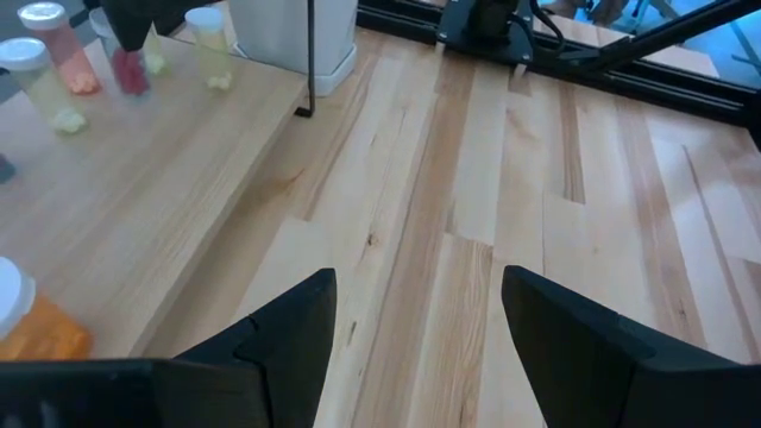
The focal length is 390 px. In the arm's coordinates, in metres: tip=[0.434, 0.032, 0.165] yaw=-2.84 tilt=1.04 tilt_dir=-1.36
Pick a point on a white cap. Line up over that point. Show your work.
White cap: pixel (17, 284)
Spot straight below the gripper: (361, 418)
Offset right in the image: about -0.150 m
Offset up in the image: about 0.020 m
Image right, in the arm's axes = (cos(yaw), sin(yaw)) = (cos(-2.84), sin(-2.84)) = (-0.955, -0.297)
Image up, in the arm's axes = (-sin(yaw), cos(yaw)) = (0.297, -0.955)
Move = offset right * image right + offset up * image up = -0.150 * (-0.955, -0.297) + 0.020 * (0.297, -0.955) = (0.149, 0.025) m
New position = tip + move = (0.434, 0.032) + (0.149, 0.025) = (0.583, 0.057) m
Length of the move = sqrt(0.149^2 + 0.025^2) = 0.151 m
Lined up before the move (within 0.02 m)? 0.151 >= 0.02, so no
